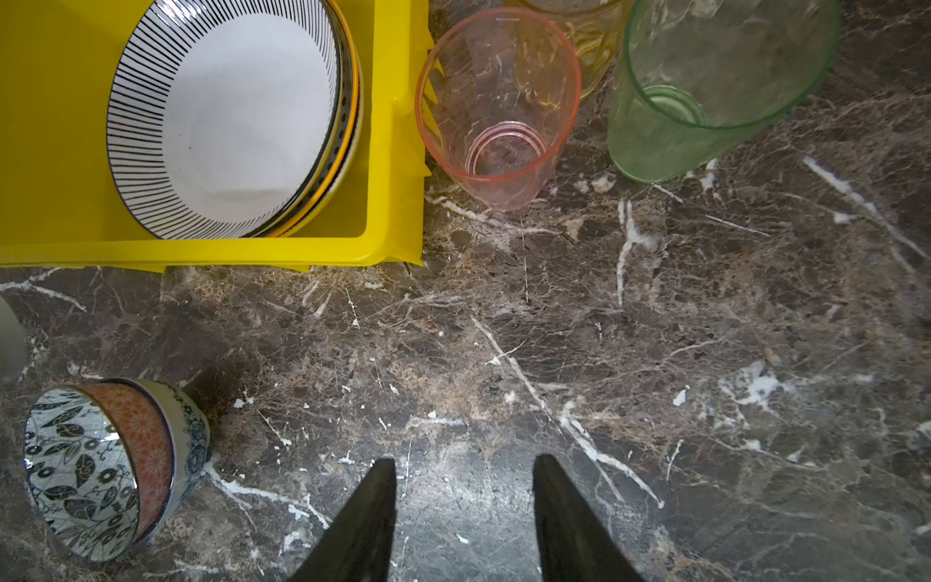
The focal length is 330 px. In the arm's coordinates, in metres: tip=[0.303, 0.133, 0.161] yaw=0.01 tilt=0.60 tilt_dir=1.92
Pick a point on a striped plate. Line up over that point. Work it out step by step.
Striped plate: pixel (224, 93)
Where the gripper would land: (507, 380)
Gap right in the picture ≈ -0.230 m
Gap up in the picture ≈ 0.221 m
Picture right, in the arm's axes = (cos(yaw), sin(yaw)) = (cos(0.01), sin(0.01)) = (1.000, 0.010)
Picture up, in the arm's axes = (-sin(yaw), cos(yaw)) = (-0.010, 1.000)
Move = gap right × picture right + gap up × picture up = -0.230 × (1.000, 0.010) + 0.221 × (-0.010, 1.000) = (-0.232, 0.219) m
Goal = tip + move = (0.303, 0.133) + (-0.232, 0.219) = (0.071, 0.352) m
Distance to move = √((-0.232)² + 0.219²) = 0.319 m
Lined up to begin with (within 0.02 m)? 0.319 ≥ 0.02, so no
